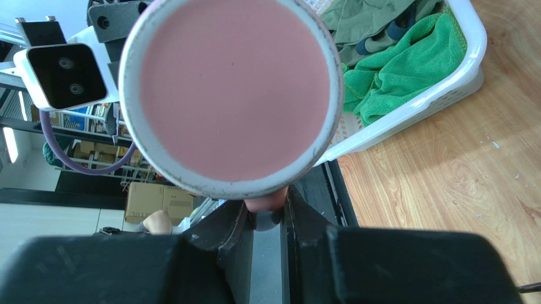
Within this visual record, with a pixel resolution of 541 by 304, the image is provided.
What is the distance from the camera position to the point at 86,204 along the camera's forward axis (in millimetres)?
4133

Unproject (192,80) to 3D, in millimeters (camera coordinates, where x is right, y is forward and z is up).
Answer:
(-19, 70, 18)

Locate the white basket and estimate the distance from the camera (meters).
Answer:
(445, 89), 0.244 meters

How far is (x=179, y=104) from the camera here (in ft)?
0.231

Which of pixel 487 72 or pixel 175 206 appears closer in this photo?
pixel 487 72

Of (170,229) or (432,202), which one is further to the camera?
(170,229)

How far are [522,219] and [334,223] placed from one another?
25.4 cm

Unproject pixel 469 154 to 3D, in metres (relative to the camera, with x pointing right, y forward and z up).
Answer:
(0.233, 0.311, -0.004)

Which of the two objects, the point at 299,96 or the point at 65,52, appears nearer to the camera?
the point at 299,96

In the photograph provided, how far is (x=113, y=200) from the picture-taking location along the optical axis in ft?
14.288

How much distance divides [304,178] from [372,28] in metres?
0.299

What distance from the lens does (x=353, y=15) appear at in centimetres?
43.8

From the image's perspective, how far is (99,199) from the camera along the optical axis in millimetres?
4256

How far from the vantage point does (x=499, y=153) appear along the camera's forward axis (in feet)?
0.940

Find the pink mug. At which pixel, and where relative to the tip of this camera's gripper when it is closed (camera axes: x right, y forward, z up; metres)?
(232, 95), offset (-0.008, -0.078, 0.032)

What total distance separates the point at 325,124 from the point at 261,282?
0.647 metres

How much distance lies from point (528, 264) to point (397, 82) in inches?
8.79

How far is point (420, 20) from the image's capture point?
0.340 meters

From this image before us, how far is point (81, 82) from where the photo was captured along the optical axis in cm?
19.4
